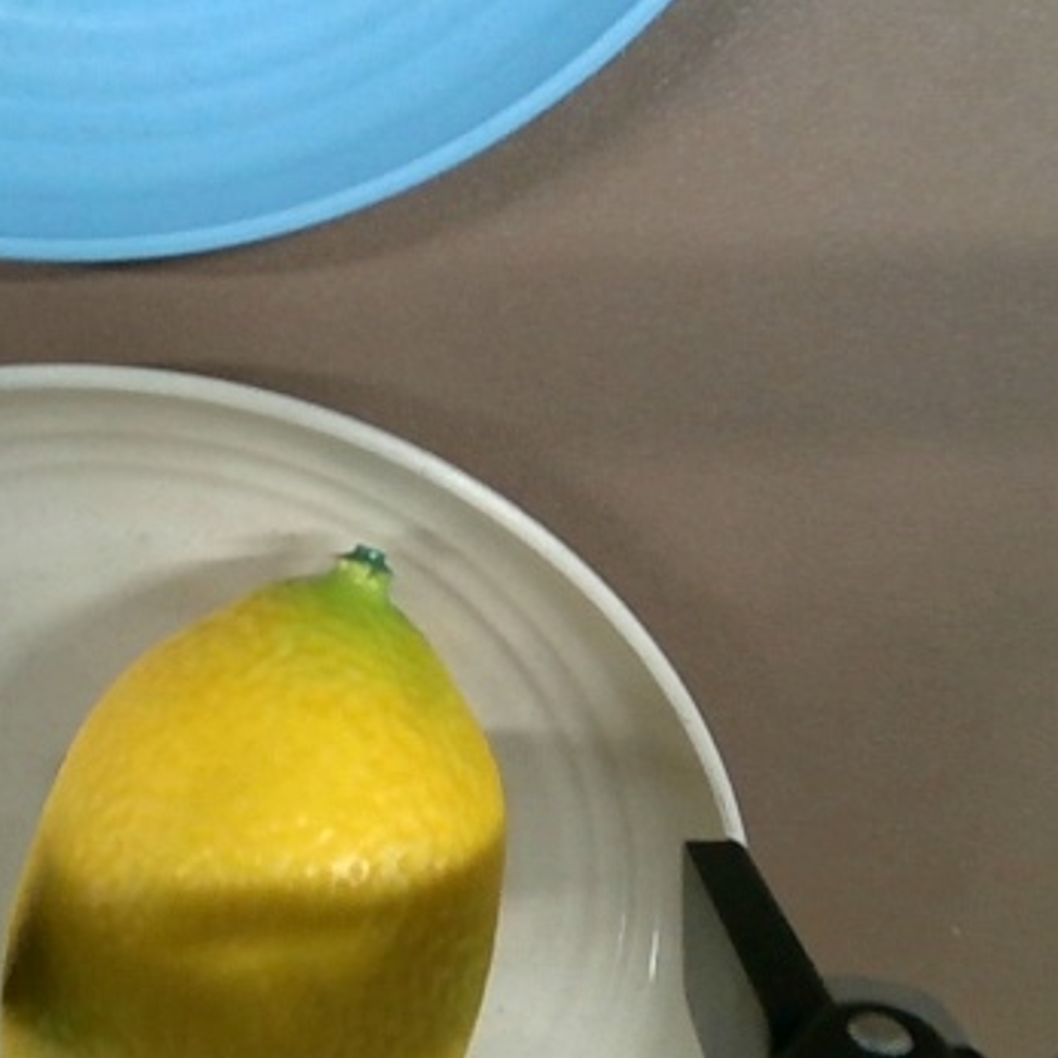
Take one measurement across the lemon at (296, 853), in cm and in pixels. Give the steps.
Physical size ~ 5.7 cm
Endpoints: (28, 853), (504, 853)
Size in the image = 504 - 28 = 476 px
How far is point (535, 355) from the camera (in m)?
0.174
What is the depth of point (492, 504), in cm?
15.3
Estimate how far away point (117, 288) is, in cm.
16.6
